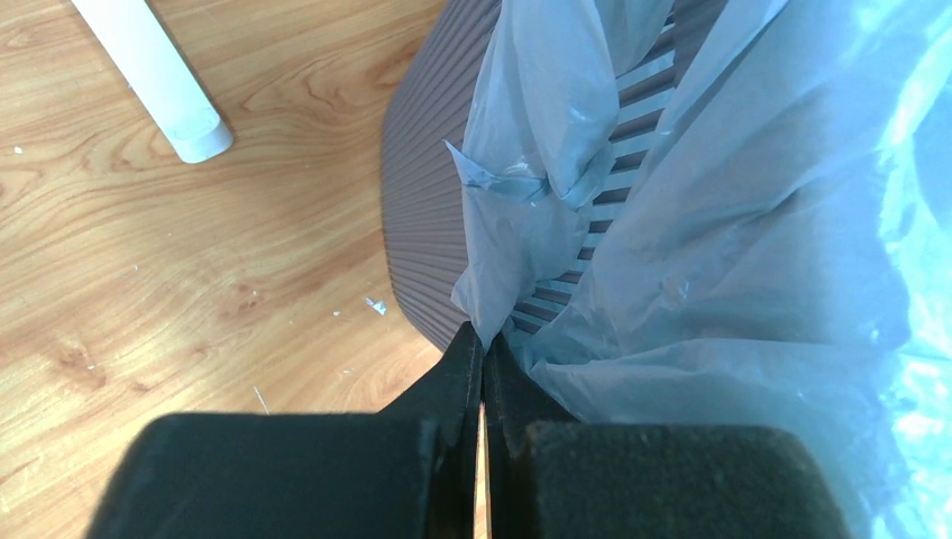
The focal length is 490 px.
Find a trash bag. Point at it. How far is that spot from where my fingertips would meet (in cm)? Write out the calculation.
Where the fingertips would meet: at (482, 334), depth ≈ 14.9 cm
Trash bag: at (533, 160), depth ≈ 12.8 cm
Ahead = object depth - fingertip depth = 12.8 - 14.9 = -2.1 cm
Right of the fingertips ≈ 1.4 cm
Down from the fingertips ≈ -4.9 cm
Total distance = √(ahead² + right² + down²) = √((-2.1)² + 1.4² + (-4.9)²) = 5.5 cm
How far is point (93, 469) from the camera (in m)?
0.270
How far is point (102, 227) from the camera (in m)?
0.264
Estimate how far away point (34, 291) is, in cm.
25.4
